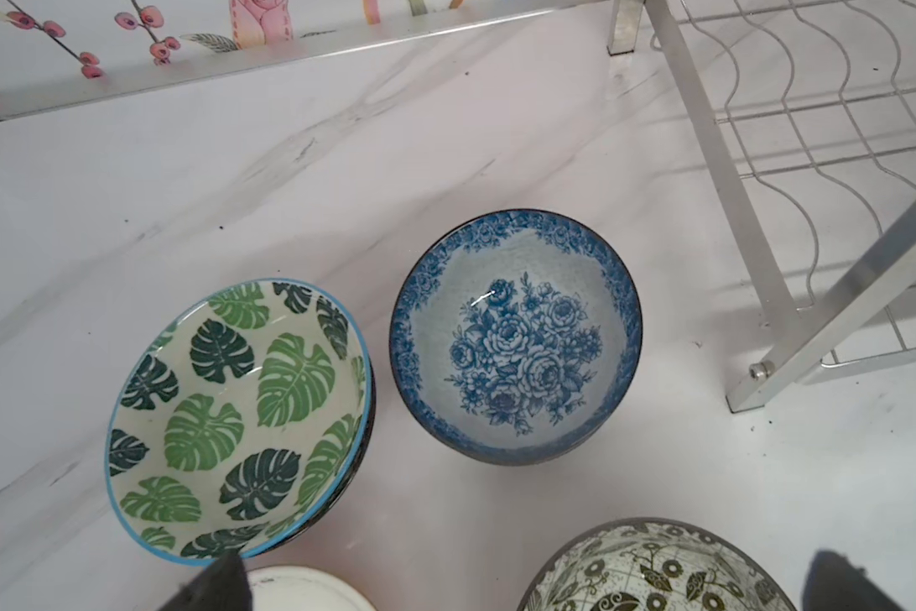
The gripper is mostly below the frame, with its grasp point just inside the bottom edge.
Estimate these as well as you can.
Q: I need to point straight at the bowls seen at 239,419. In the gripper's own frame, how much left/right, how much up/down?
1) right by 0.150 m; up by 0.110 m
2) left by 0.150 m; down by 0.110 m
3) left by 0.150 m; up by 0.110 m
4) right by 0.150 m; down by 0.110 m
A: 2) left by 0.150 m; down by 0.110 m
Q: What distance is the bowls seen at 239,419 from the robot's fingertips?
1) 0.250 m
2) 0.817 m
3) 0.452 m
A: 1) 0.250 m
